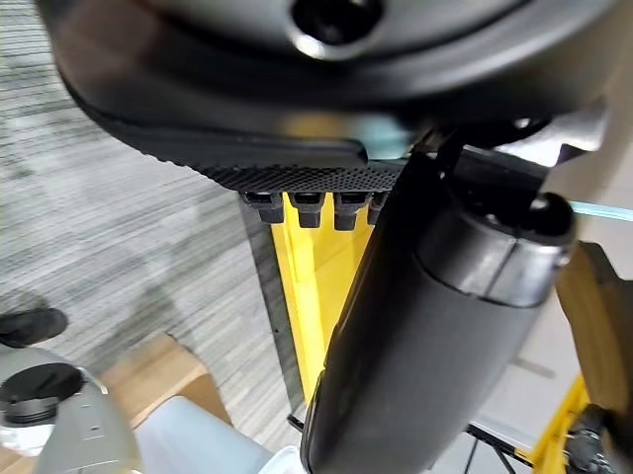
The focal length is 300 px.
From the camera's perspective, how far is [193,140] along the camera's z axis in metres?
0.054

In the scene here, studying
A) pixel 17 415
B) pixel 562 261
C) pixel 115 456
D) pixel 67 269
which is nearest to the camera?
pixel 562 261

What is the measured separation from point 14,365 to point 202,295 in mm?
437

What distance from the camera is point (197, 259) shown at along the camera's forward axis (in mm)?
788

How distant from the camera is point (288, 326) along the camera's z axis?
1.150 meters

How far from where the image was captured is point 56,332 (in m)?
0.586

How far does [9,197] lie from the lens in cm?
49.4

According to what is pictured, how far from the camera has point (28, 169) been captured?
50.6 centimetres

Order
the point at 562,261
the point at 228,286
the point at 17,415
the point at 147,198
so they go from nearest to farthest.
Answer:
the point at 562,261
the point at 17,415
the point at 147,198
the point at 228,286

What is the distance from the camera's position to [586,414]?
0.696ft

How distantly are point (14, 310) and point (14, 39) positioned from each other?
45.1 cm

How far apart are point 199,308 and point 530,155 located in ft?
2.920

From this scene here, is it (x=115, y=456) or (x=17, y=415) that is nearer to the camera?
(x=115, y=456)

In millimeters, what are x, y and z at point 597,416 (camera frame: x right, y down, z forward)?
(182, 115, 204)

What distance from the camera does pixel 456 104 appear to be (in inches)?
1.75

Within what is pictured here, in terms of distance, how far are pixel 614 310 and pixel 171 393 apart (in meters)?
0.721

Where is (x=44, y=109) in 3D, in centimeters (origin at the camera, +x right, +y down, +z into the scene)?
(-48.6, -23.6, 50.3)

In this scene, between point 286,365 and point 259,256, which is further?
point 286,365

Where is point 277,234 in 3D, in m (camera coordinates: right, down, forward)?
(-0.139, -0.036, 0.771)

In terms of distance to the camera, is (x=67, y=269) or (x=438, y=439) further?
(x=67, y=269)

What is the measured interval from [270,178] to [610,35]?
85mm

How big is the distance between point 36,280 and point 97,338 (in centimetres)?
17.1

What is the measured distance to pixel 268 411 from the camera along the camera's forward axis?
118.0cm
